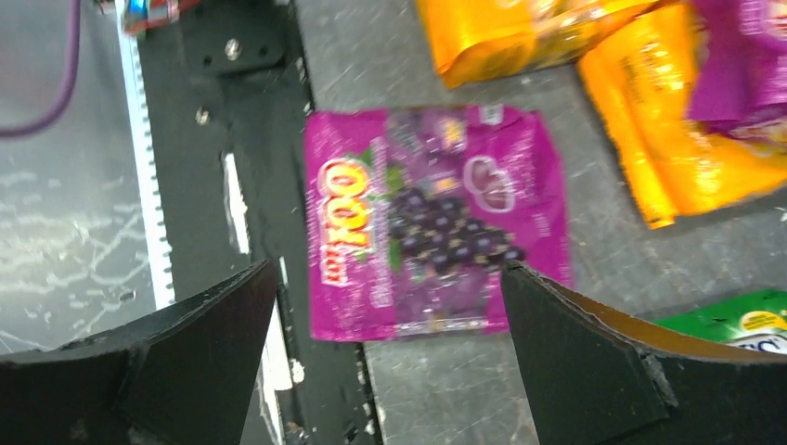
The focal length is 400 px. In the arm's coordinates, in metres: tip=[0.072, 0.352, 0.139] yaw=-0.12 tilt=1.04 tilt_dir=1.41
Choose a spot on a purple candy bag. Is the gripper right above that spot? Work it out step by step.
Purple candy bag: at (435, 199)
Where the gripper would land: (380, 273)
Offset right in the image ~ 0.031 m
Offset up in the image ~ 0.041 m
Image right, in the arm's axes = (cos(yaw), sin(yaw)) = (cos(-0.12), sin(-0.12)) = (0.993, -0.120)
Image up, in the arm's axes = (-sin(yaw), cos(yaw)) = (0.120, 0.993)
Move = offset right * image right + offset up * image up = 0.031 * (0.993, -0.120) + 0.041 * (0.120, 0.993) = (0.036, 0.037) m
Target = tip + move = (0.072, 0.352) + (0.036, 0.037) = (0.108, 0.389) m
Length of the move = sqrt(0.036**2 + 0.037**2) = 0.052 m
Lined up (within 0.02 m)? 0.052 >= 0.02, so no
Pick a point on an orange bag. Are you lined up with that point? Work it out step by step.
Orange bag: at (692, 171)
Where the gripper would land: (380, 273)
Offset right in the image ~ 0.192 m
Offset up in the image ~ 0.062 m
Image right, in the arm's axes = (cos(yaw), sin(yaw)) = (cos(-0.12), sin(-0.12)) = (0.993, -0.120)
Image up, in the arm's axes = (-sin(yaw), cos(yaw)) = (0.120, 0.993)
Move = offset right * image right + offset up * image up = 0.192 * (0.993, -0.120) + 0.062 * (0.120, 0.993) = (0.198, 0.039) m
Target = tip + move = (0.072, 0.352) + (0.198, 0.039) = (0.270, 0.391) m
Length of the move = sqrt(0.198**2 + 0.039**2) = 0.202 m
Lined up (within 0.02 m)? 0.202 >= 0.02, so no
